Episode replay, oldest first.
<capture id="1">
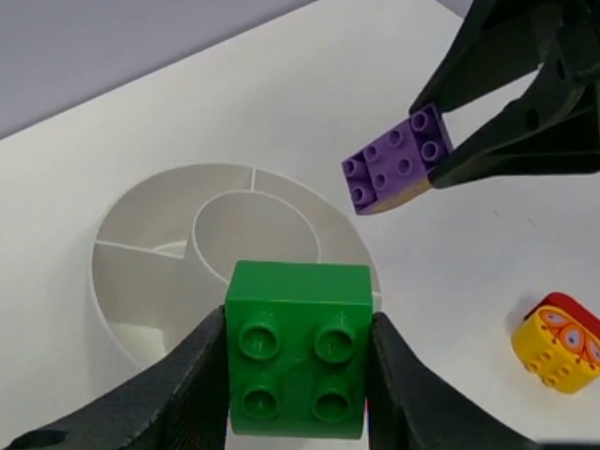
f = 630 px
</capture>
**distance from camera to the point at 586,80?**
20.0 cm

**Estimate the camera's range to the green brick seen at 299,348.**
13.3 cm

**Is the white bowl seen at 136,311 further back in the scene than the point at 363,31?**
no

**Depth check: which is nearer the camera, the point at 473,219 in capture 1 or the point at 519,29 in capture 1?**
the point at 519,29 in capture 1

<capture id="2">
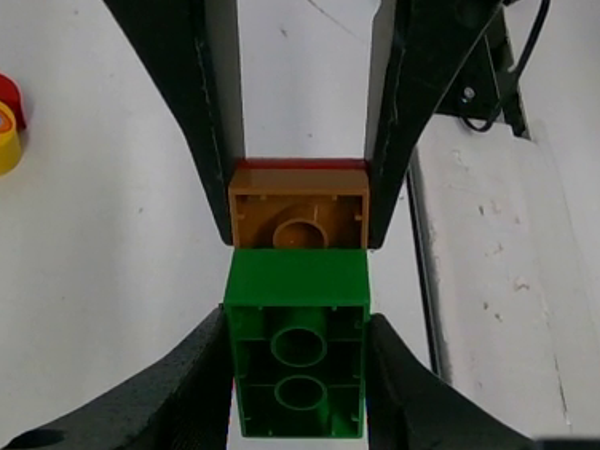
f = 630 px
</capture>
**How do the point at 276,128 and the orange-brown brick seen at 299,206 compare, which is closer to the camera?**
the orange-brown brick seen at 299,206

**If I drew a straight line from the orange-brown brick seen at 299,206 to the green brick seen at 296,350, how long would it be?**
3.4 cm

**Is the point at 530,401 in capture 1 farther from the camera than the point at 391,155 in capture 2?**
yes

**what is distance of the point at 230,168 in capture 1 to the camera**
35.9 cm

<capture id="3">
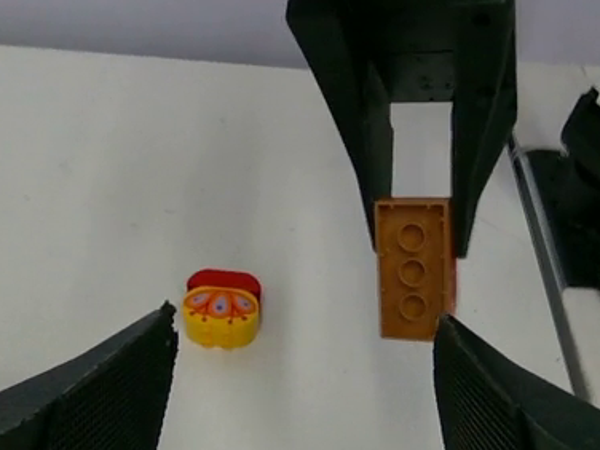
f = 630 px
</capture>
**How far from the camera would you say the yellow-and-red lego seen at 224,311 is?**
51.4 cm

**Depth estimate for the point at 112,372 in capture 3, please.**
10.9 cm

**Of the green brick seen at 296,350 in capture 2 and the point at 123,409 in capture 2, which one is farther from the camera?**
the green brick seen at 296,350 in capture 2

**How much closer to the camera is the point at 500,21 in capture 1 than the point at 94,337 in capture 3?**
26.6 cm

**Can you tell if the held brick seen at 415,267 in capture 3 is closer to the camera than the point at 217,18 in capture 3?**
yes

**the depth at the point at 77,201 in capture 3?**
63.0 cm

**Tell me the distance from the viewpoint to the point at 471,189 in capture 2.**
49.3 cm

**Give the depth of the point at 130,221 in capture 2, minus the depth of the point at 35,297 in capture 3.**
-13.7 cm

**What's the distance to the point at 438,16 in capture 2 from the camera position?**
11.1 cm

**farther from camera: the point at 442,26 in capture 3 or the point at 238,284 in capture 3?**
the point at 238,284 in capture 3

